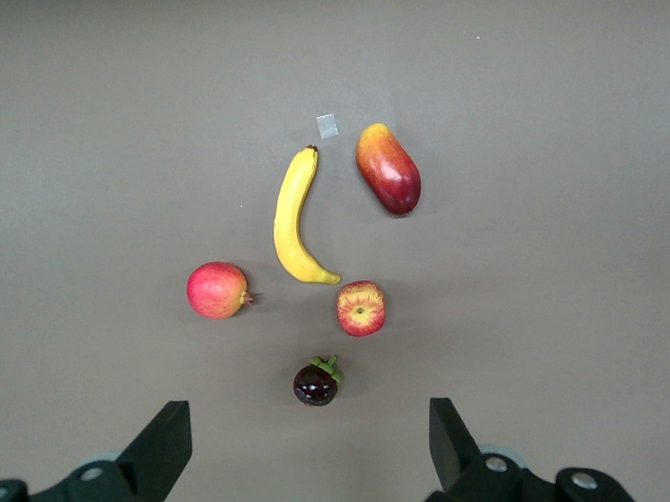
[request] what is distance of point 61,158 to the camera
[1] 0.57 meters
[2] 1.07 meters
[3] 0.30 meters
[reply] 1
[request] I want to know how far point 298,43 is from the camera.
[1] 0.54 meters
[2] 1.16 meters
[reply] 1
[request] In this picture, how far from the camera is point 60,16?
[1] 0.54 meters
[2] 0.26 meters
[3] 0.12 meters
[reply] 1
[request] Give an estimate of the distance between point 60,16 and point 61,158.
[1] 0.27 meters
[2] 0.19 meters
[reply] 2
[request] I want to know how far point 244,165 is from the camera.
[1] 0.28 meters
[2] 0.56 meters
[reply] 2
